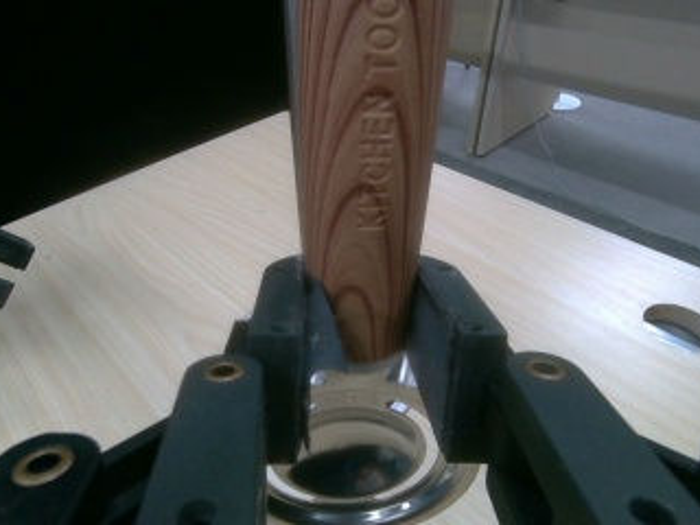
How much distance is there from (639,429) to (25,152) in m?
1.062

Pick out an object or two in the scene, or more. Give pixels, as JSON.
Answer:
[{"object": "polished ring", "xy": [359, 460]}]

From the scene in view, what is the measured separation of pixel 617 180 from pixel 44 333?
1.971 meters

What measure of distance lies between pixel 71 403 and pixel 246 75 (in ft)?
3.516

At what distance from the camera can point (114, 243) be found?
45.8cm

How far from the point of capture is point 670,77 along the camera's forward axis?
142.8 cm

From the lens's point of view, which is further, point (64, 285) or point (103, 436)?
point (64, 285)

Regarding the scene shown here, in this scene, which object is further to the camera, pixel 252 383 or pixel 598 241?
pixel 598 241

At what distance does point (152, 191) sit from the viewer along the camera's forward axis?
1.742ft

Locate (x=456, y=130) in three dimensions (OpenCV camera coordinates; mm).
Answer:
(465, -587, 2146)

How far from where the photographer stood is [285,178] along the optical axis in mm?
550

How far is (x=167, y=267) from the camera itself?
432 mm

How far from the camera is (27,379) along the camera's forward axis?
336mm

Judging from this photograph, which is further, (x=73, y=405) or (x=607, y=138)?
(x=607, y=138)

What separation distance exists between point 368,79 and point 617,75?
1738mm

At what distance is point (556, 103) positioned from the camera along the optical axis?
2.295 meters

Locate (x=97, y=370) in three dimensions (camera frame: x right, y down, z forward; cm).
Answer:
(-19.0, 8.2, 34.4)

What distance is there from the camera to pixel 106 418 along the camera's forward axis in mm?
314
